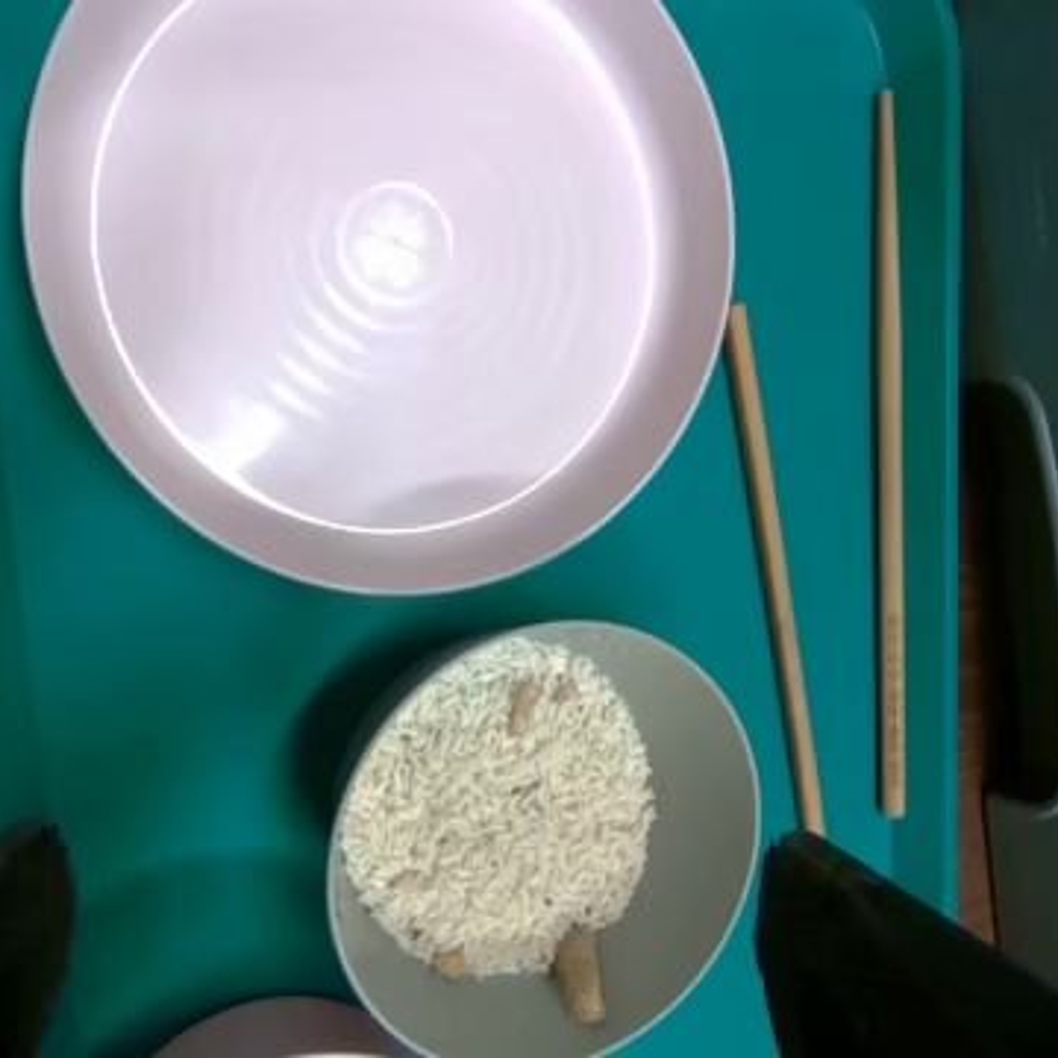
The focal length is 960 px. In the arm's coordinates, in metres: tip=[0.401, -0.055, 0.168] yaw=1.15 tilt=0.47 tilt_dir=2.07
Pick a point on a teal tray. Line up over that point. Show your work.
Teal tray: at (166, 674)
Going straight down, the gripper lands at: (230, 603)
Gap right in the picture: about -0.017 m
Gap up in the picture: about -0.019 m
Picture right, in the arm's axes = (cos(yaw), sin(yaw)) = (cos(1.15), sin(1.15)) = (0.408, 0.913)
Picture up, in the arm's axes = (-sin(yaw), cos(yaw)) = (-0.913, 0.408)
Move = gap right * picture right + gap up * picture up = -0.017 * (0.408, 0.913) + (-0.019) * (-0.913, 0.408) = (0.010, -0.023) m
Target = tip + move = (0.401, -0.055) + (0.010, -0.023) = (0.411, -0.078) m
Length of the move = sqrt(0.010^2 + (-0.023)^2) = 0.025 m
Lined up to begin with (within 0.02 m)? 0.025 >= 0.02, so no
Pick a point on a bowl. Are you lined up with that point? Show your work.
Bowl: at (492, 1015)
Going straight down, the gripper lands at: (230, 603)
Gap right in the picture: about 0.066 m
Gap up in the picture: about -0.112 m
Picture right, in the arm's axes = (cos(yaw), sin(yaw)) = (cos(1.15), sin(1.15)) = (0.408, 0.913)
Picture up, in the arm's axes = (-sin(yaw), cos(yaw)) = (-0.913, 0.408)
Move = gap right * picture right + gap up * picture up = 0.066 * (0.408, 0.913) + (-0.112) * (-0.913, 0.408) = (0.129, 0.015) m
Target = tip + move = (0.401, -0.055) + (0.129, 0.015) = (0.530, -0.040) m
Length of the move = sqrt(0.129^2 + 0.015^2) = 0.130 m
Lined up (within 0.02 m)? 0.130 >= 0.02, so no
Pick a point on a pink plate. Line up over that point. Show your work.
Pink plate: at (380, 195)
Going straight down, the gripper lands at: (230, 603)
Gap right in the picture: about 0.040 m
Gap up in the picture: about 0.109 m
Picture right, in the arm's axes = (cos(yaw), sin(yaw)) = (cos(1.15), sin(1.15)) = (0.408, 0.913)
Picture up, in the arm's axes = (-sin(yaw), cos(yaw)) = (-0.913, 0.408)
Move = gap right * picture right + gap up * picture up = 0.040 * (0.408, 0.913) + 0.109 * (-0.913, 0.408) = (-0.083, 0.081) m
Target = tip + move = (0.401, -0.055) + (-0.083, 0.081) = (0.318, 0.026) m
Length of the move = sqrt((-0.083)^2 + 0.081^2) = 0.116 m
Lined up to begin with (within 0.02 m)? 0.116 >= 0.02, so no
